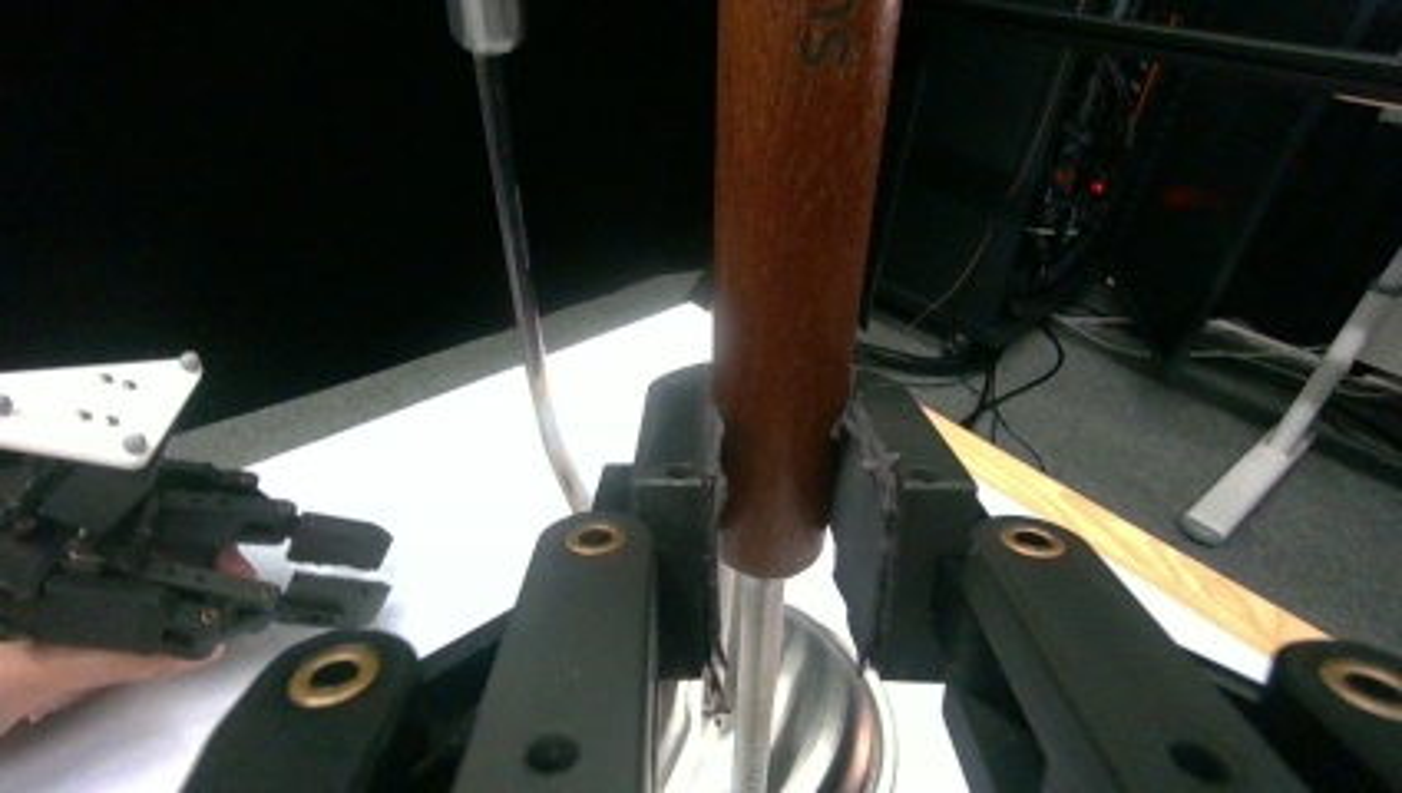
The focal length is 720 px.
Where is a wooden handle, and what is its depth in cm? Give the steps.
Location: (795, 249)
Edge pixels: (715, 285), (861, 290)
Size in the image = √((861 − 715)² + (290 − 285)²) = 146 px
True size ≈ 1.7 cm
Depth = focal length × true size ÷ size in the image = 720 × 1.7 ÷ 146 = 8.4 cm
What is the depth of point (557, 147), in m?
1.38
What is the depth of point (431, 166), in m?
1.24
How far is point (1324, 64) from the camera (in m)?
0.77
